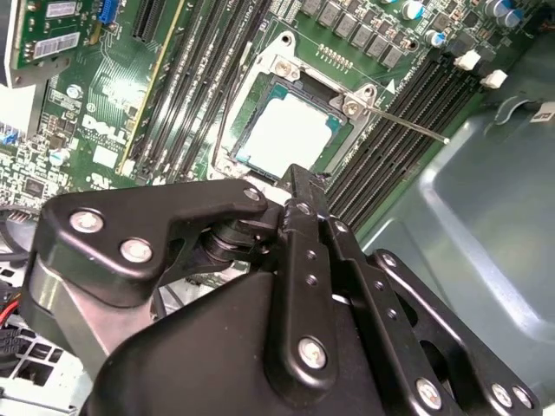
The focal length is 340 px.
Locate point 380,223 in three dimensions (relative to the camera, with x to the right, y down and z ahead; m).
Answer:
(0.075, 0.012, 0.246)

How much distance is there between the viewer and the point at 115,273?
0.063 m

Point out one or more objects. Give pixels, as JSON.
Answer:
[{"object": "thin locking lever", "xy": [408, 124]}]

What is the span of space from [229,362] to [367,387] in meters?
0.030

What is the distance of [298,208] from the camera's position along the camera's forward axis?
0.397 ft

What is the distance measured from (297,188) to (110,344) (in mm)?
97

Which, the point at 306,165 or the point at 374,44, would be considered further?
the point at 306,165

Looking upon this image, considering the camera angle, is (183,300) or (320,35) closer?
(320,35)

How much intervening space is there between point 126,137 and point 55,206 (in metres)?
0.159

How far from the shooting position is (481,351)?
9.3 cm

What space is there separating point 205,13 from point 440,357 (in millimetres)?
182

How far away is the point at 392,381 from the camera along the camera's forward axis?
68 mm

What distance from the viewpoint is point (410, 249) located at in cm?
21.0

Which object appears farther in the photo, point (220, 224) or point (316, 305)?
point (220, 224)

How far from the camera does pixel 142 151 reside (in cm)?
21.0

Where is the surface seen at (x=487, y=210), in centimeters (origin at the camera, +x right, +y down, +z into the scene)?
(10.9, 0.2, 17.5)

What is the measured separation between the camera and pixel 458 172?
8.12 inches

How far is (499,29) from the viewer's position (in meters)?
0.183
